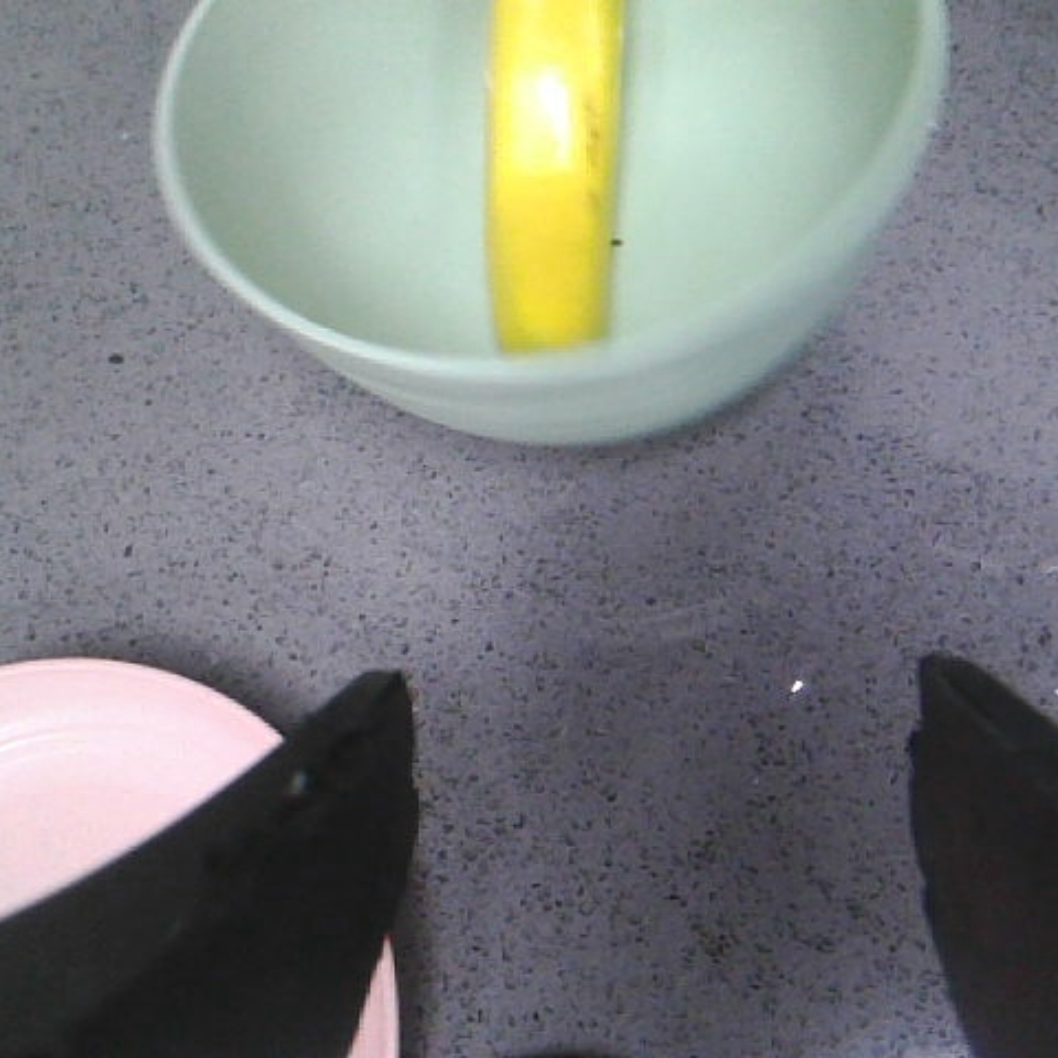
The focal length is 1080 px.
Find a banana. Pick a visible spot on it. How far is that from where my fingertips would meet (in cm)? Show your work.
Where the fingertips would meet: pixel (650, 793), depth ≈ 11.6 cm
Banana: pixel (556, 49), depth ≈ 28.6 cm
Ahead = object depth - fingertip depth = 28.6 - 11.6 = 17.0 cm
Right of the fingertips ≈ -2.5 cm
Down from the fingertips ≈ -14.7 cm
Distance = sqrt(ahead^2 + right^2 + down^2) = sqrt(17.0^2 + (-2.5)^2 + (-14.7)^2) = 22.6 cm
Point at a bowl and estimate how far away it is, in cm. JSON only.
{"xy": [322, 122], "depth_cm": 31.5}
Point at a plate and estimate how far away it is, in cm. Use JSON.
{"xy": [76, 754], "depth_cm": 29.7}
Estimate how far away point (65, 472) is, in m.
0.34
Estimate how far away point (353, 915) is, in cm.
9.5
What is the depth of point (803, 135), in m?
0.32
